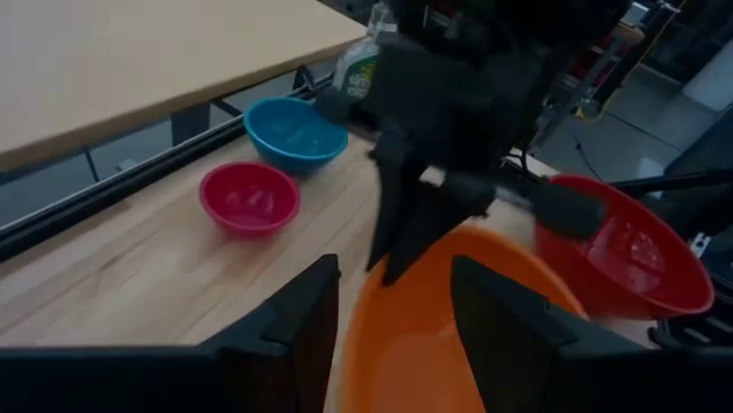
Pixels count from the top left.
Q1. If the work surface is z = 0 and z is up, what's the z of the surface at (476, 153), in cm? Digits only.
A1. 30.4

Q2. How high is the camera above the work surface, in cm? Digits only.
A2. 40.0

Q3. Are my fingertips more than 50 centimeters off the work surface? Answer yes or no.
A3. no

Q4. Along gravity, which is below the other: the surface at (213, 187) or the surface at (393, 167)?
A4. surface at (213, 187)

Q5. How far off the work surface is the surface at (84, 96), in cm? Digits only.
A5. 1.6

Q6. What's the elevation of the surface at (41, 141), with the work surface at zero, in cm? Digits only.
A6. 2.0

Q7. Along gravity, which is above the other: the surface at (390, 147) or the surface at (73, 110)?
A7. surface at (390, 147)

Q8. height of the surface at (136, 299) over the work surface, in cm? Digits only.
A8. 0.0

